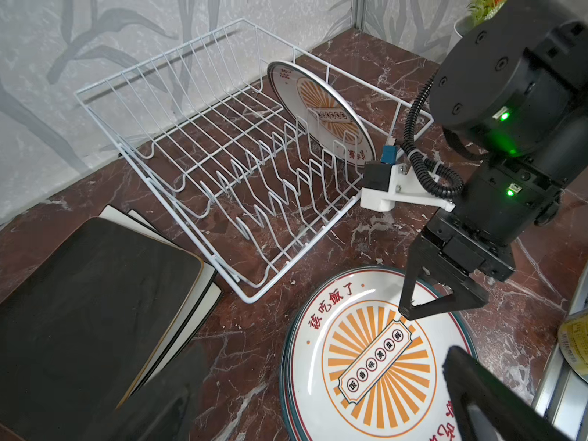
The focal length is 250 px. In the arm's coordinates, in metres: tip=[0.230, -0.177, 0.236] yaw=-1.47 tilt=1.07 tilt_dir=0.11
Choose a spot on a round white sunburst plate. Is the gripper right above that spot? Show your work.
Round white sunburst plate: pixel (362, 382)
Where the gripper would land: (324, 388)
Gap right in the picture ≈ 0.044 m
Gap up in the picture ≈ 0.006 m
Picture right, in the arm's axes = (cos(yaw), sin(yaw)) = (cos(-1.47), sin(-1.47)) = (0.101, -0.995)
Picture up, in the arm's axes = (-sin(yaw), cos(yaw)) = (0.995, 0.101)
Move = gap right × picture right + gap up × picture up = 0.044 × (0.101, -0.995) + 0.006 × (0.995, 0.101) = (0.010, -0.043) m
New position = tip + move = (0.230, -0.177) + (0.010, -0.043) = (0.240, -0.220) m
Length of the move = √(0.010² + (-0.043)²) = 0.044 m
Lined up (within 0.02 m)? 0.044 ≥ 0.02, so no
